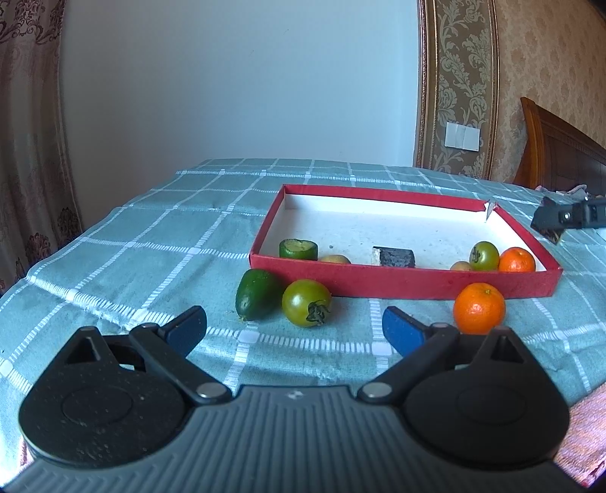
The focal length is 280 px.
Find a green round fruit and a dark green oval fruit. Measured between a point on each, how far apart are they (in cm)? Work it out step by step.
Green round fruit: at (306, 300), depth ≈ 17.9 cm
Dark green oval fruit: at (260, 291), depth ≈ 19.0 cm
Difference across the image ≈ 3.1 cm
Depth difference = 19.0 − 17.9 = 1.1 cm
Straight-line distance = √(difference across the image² + depth difference²) = √(3.1² + 1.1²) = 3.3 cm
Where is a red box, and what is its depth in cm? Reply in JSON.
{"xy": [440, 228], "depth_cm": 33.7}
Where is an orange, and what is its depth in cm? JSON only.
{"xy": [478, 308], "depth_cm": 16.3}
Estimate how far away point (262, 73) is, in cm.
75.4
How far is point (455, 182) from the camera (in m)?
0.58
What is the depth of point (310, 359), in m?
0.17
